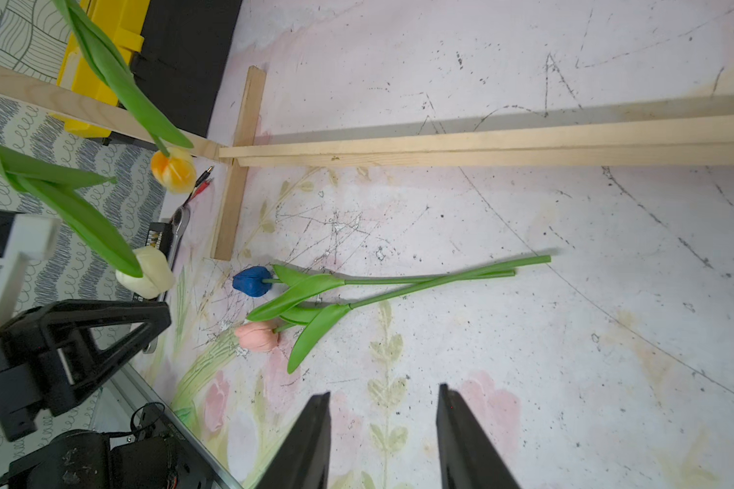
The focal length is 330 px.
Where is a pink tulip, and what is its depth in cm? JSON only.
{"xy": [255, 334], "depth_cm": 35.4}
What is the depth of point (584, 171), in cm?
23.2
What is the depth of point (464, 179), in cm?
28.3
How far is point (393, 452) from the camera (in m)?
0.272
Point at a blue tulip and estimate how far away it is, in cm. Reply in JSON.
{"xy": [249, 284], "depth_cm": 37.7}
